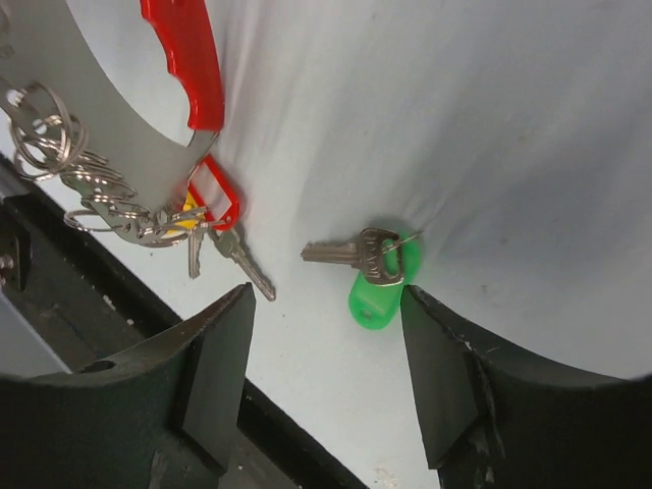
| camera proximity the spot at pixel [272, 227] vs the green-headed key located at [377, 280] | the green-headed key located at [377, 280] |
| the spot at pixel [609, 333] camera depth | 13.4 centimetres |
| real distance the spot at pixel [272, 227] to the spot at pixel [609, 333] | 14.5 centimetres |
